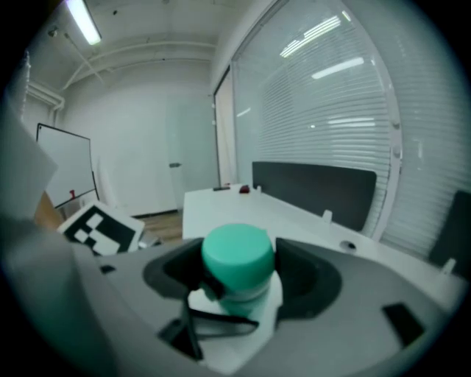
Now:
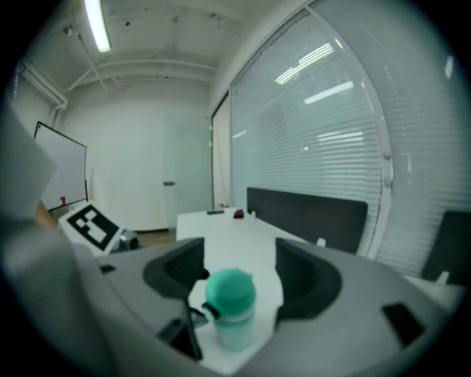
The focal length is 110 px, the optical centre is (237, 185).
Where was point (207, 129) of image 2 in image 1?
[209, 107]
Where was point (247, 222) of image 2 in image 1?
[253, 196]
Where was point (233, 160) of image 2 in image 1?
[238, 136]
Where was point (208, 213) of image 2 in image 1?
[214, 189]
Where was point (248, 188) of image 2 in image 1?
[253, 163]
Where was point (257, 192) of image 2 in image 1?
[263, 166]
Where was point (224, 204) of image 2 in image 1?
[230, 183]
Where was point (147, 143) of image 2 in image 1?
[150, 127]
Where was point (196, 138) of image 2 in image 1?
[198, 117]
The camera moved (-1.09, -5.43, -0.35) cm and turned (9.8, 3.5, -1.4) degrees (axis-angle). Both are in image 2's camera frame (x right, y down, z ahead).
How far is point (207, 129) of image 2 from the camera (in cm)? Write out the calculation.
Match in image 1: (209, 107)
Lens distortion: too large to triangulate
Depth by eye ≈ 206.8 cm
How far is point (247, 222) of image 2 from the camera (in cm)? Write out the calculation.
Match in image 1: (253, 196)
Lens distortion: small
Corrected for the turn = (253, 196) rotated by (-9.8, -3.5, 1.4) degrees = (246, 216)
Shift in y = 216 - 222 = -6 px, too small to triangulate
Depth by eye ≈ 81.2 cm
